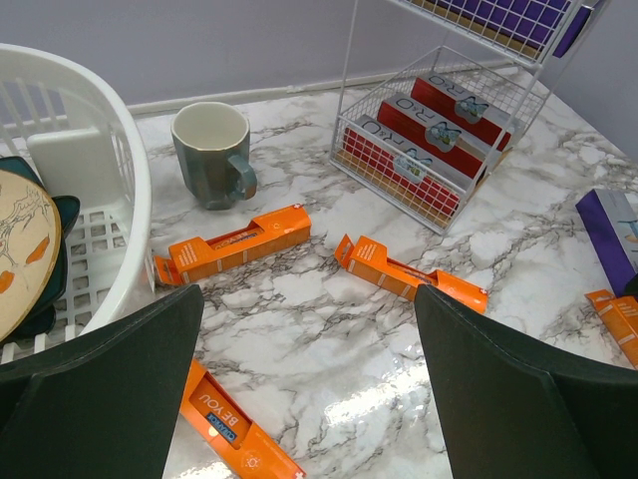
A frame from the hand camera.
Scanning this image left to right, as in English, would you reach the white dish basket at x=65, y=120 after or before the centre?
Options: before | after
-> before
Which way should the gripper drift, left or right, to steer clear of the grey-green mug?
Options: right | left
-> right
